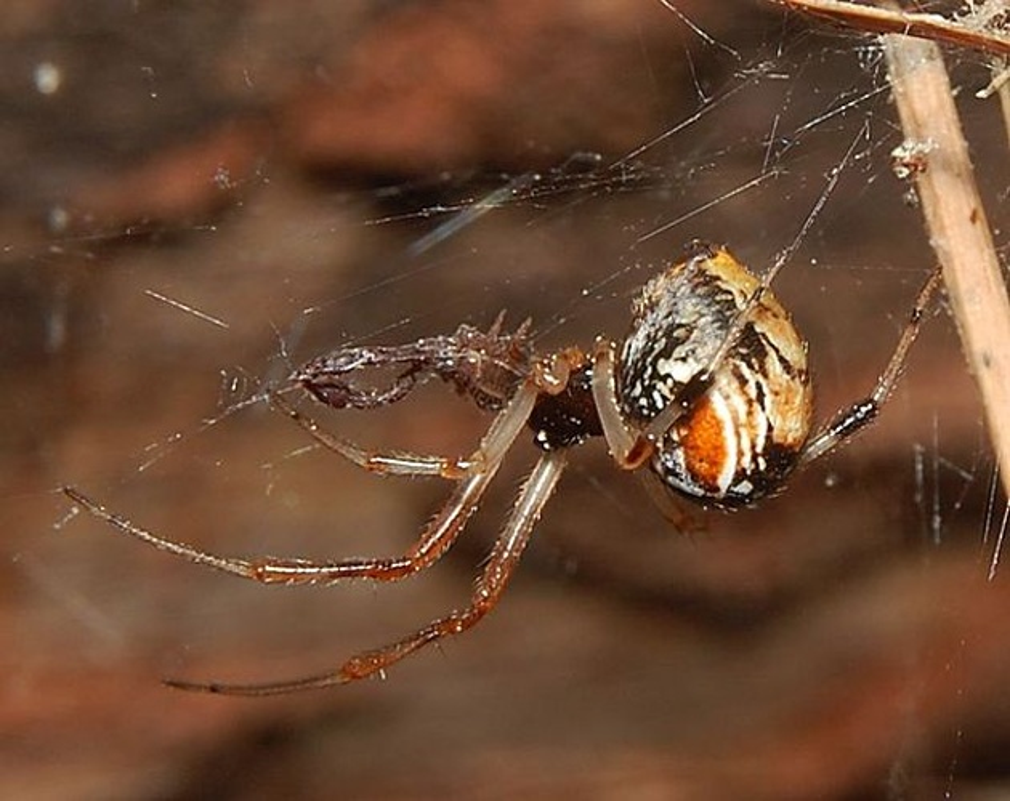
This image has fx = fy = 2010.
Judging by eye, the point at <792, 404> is 3 cm from the camera.
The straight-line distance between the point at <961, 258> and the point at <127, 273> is 2 cm.
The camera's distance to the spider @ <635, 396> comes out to 3 cm.
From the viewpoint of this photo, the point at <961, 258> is 3 cm away.
